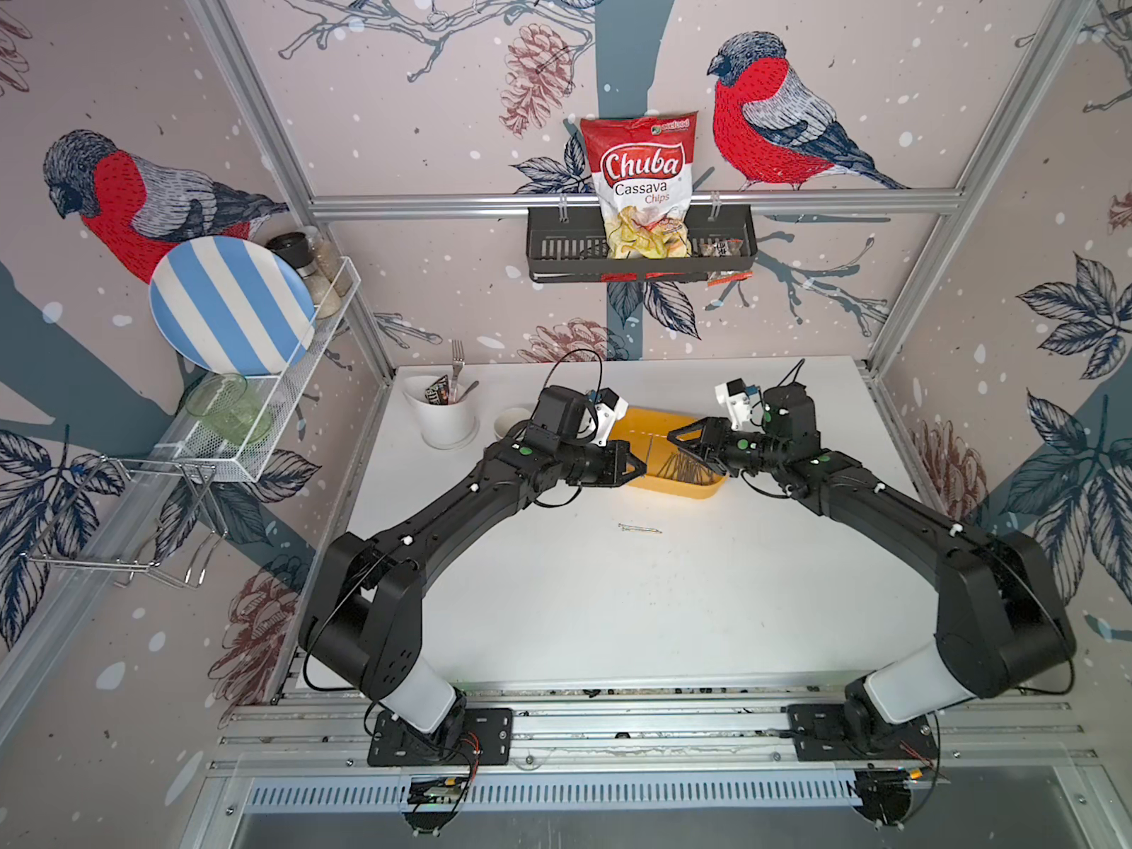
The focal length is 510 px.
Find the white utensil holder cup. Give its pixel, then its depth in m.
(444, 424), 1.021 m
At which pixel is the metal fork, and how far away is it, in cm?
(455, 347), 107.3 cm
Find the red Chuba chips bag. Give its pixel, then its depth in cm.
(648, 215), 86.9 cm
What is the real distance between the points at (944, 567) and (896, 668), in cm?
21.2
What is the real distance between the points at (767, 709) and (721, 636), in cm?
11.9
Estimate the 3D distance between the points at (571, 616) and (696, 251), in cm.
68.0
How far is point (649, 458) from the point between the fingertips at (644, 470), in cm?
2.8
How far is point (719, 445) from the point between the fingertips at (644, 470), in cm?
13.5
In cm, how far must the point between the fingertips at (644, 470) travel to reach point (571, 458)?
16.1
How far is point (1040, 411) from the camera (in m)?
0.81
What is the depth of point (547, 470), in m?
0.63
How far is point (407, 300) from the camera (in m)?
1.14
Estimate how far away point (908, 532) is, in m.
0.52
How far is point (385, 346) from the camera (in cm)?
123.7
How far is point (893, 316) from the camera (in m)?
1.17
